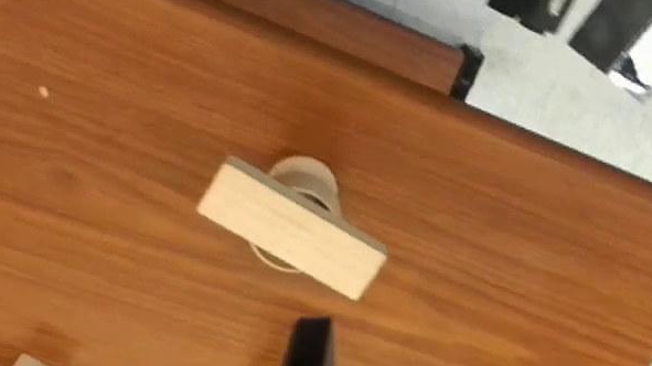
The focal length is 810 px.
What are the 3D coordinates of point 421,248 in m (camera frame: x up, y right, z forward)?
(-0.040, 0.058, 0.486)

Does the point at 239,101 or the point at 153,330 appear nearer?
the point at 239,101

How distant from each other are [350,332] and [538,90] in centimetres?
80.1

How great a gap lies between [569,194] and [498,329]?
0.324 ft

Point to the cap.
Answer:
(310,178)

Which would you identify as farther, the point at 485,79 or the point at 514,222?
the point at 485,79

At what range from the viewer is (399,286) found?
0.494m

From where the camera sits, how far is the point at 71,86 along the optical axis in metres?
0.465

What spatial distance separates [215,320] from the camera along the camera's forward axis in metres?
0.509

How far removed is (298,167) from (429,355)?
156 millimetres

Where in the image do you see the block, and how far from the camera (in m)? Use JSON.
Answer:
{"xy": [291, 228], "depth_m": 0.390}

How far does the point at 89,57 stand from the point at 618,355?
36.4 cm

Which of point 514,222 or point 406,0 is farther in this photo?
point 406,0

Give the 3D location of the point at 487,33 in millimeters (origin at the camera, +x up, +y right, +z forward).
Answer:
(218, 236, 1187)

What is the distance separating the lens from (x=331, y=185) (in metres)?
0.450

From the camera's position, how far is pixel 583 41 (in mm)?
460

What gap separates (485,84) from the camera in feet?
3.981

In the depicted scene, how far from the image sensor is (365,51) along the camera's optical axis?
1.119 metres

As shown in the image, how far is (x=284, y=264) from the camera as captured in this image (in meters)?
0.492
